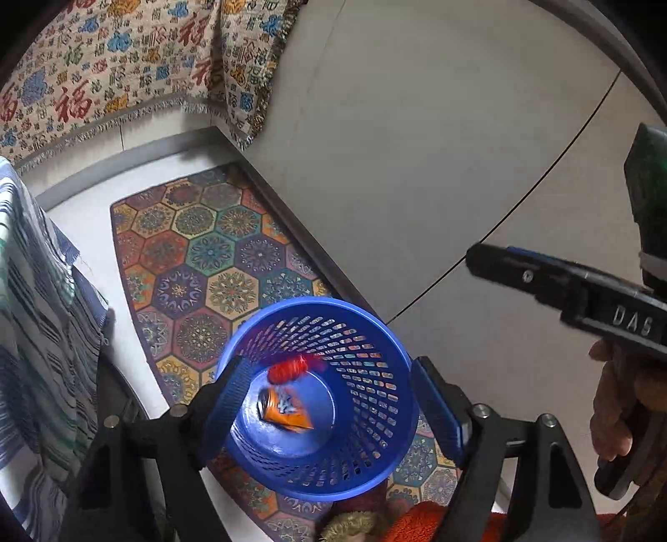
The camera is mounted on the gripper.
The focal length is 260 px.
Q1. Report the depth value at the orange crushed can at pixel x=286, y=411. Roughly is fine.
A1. Approx. 429 mm

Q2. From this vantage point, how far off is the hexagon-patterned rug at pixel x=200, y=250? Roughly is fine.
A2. Approx. 588 mm

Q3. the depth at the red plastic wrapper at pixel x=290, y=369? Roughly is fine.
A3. Approx. 460 mm

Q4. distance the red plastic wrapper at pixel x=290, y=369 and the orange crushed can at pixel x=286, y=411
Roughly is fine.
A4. Approx. 81 mm

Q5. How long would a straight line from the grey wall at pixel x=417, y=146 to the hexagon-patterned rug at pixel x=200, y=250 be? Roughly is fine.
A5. Approx. 544 mm

